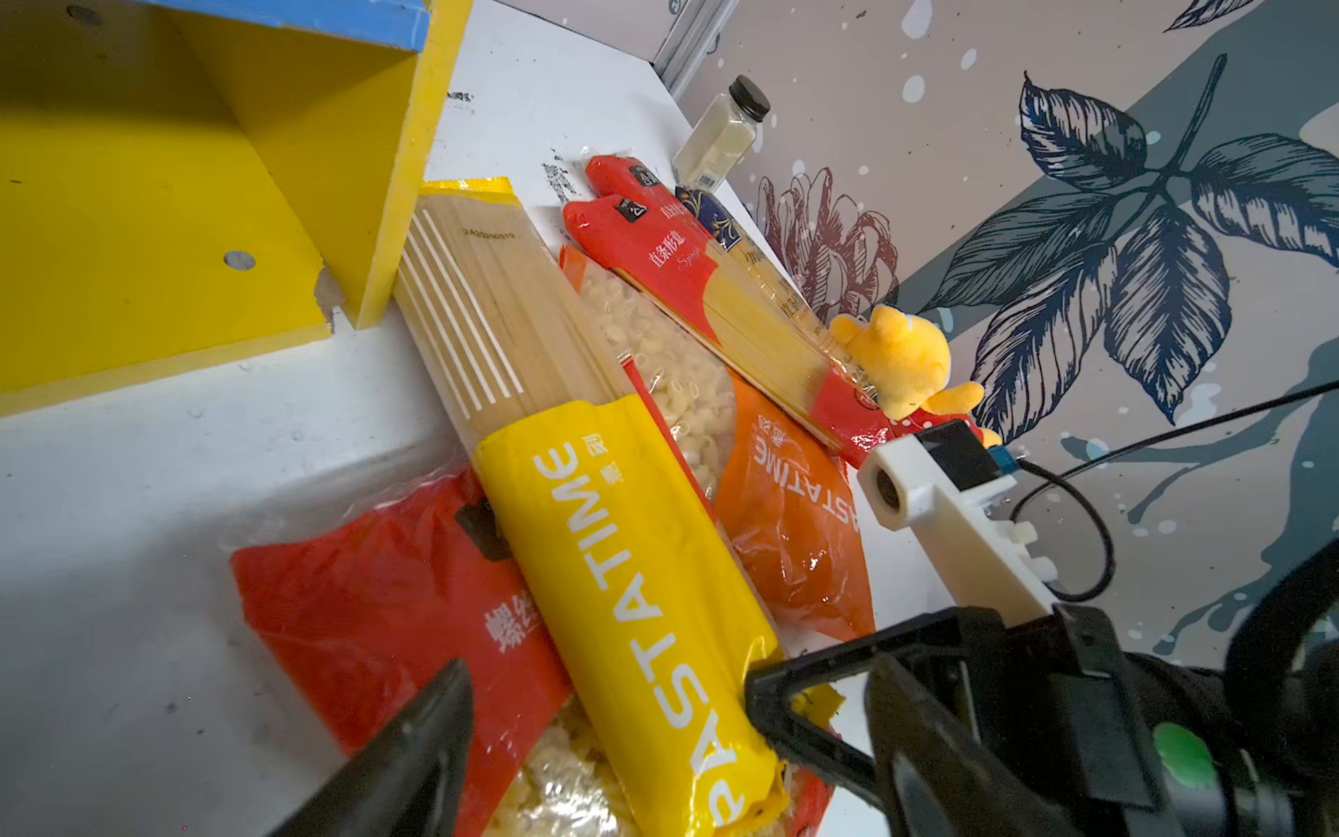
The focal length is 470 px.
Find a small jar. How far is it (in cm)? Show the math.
Location: (722, 137)
Opposite edges: (699, 121), (743, 151)
Span in pixels = sqrt((743 - 699)^2 + (151 - 121)^2) = 53 px
Physical span: about 5.2 cm
Depth = focal length * physical span / span in pixels = 470 * 5.2 / 53 = 46.1 cm
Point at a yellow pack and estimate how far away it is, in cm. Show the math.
Location: (644, 597)
Opposite edges: (563, 659), (742, 576)
Span in pixels = sqrt((742 - 563)^2 + (659 - 576)^2) = 197 px
Physical span: about 7.5 cm
Depth = focal length * physical span / span in pixels = 470 * 7.5 / 197 = 17.9 cm
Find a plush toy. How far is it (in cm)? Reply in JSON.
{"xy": [899, 347], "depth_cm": 45.4}
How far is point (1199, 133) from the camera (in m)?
0.39
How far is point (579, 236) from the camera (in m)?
0.33
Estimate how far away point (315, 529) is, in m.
0.18
